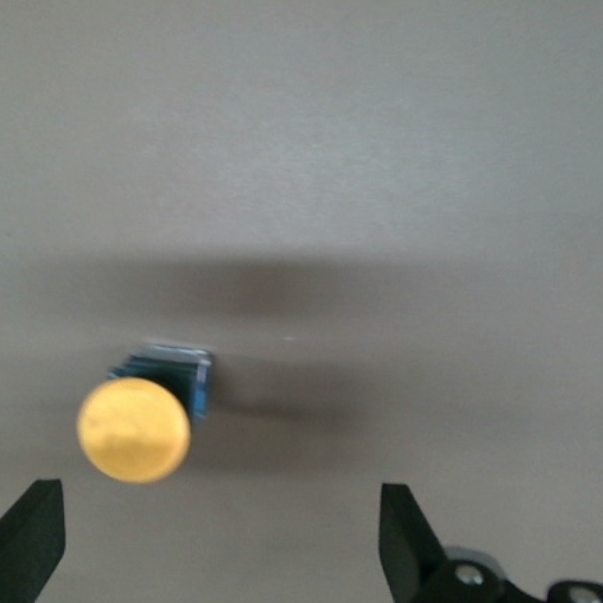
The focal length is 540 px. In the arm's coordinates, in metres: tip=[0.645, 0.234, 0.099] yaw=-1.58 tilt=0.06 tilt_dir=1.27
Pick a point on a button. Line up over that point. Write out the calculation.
Button: at (135, 428)
Spot straight below the gripper: (250, 401)
Gap right in the picture ≈ -0.034 m
Gap up in the picture ≈ 0.014 m, ignoring height (the point only appears below the landing spot because of the viewpoint)
Picture right, in the arm's axes = (cos(yaw), sin(yaw)) = (cos(-1.58), sin(-1.58)) = (-0.009, -1.000)
Picture up, in the arm's axes = (-sin(yaw), cos(yaw)) = (1.000, -0.009)
Move = gap right * picture right + gap up * picture up = -0.034 * (-0.009, -1.000) + 0.014 * (1.000, -0.009) = (0.014, 0.034) m
New position = tip + move = (0.645, 0.234) + (0.014, 0.034) = (0.659, 0.268) m
Distance to move = sqrt(0.014^2 + 0.034^2) = 0.037 m
Lined up to begin with (within 0.02 m)? 0.037 >= 0.02, so no
